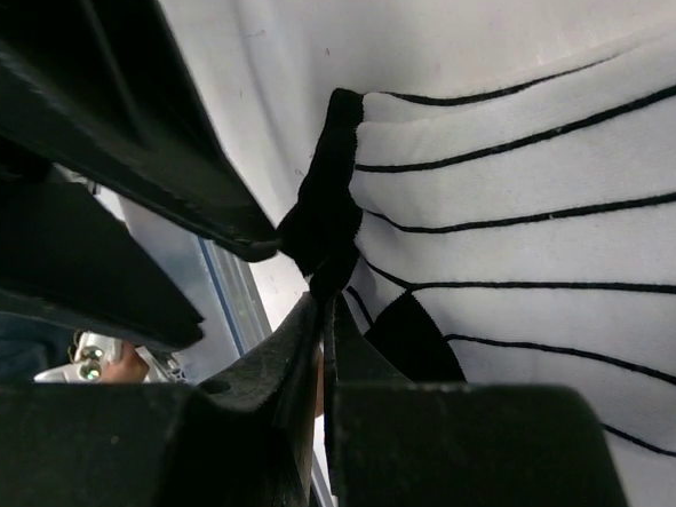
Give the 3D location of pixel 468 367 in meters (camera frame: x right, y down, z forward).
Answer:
(0.040, 0.035, 0.137)

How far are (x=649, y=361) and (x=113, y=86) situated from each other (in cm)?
12.9

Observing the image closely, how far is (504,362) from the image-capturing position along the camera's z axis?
125 millimetres

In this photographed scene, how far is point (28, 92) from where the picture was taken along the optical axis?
0.080 m

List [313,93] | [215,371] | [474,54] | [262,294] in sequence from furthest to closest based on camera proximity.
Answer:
[215,371]
[262,294]
[313,93]
[474,54]

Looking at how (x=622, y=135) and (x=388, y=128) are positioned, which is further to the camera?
(x=388, y=128)

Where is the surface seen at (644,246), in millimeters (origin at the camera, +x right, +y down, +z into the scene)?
(59, -1, 85)

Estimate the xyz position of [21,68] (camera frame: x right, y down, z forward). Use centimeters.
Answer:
(-5.6, -3.3, 7.8)

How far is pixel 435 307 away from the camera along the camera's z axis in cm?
13.9

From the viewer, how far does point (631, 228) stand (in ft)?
0.281

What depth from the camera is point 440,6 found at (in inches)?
4.15

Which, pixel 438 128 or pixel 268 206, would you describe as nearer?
pixel 438 128

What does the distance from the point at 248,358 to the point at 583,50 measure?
88 mm

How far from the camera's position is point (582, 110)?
85 mm

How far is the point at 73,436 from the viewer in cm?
3.2

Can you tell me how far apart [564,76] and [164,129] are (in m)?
0.089

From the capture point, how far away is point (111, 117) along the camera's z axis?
0.314 feet

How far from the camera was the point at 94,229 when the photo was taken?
13.2 cm

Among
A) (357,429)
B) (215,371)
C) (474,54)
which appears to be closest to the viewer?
(357,429)

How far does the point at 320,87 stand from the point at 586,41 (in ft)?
0.313

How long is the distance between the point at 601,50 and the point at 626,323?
2.14 inches

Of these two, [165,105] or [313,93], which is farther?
[313,93]

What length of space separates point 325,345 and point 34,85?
76 mm
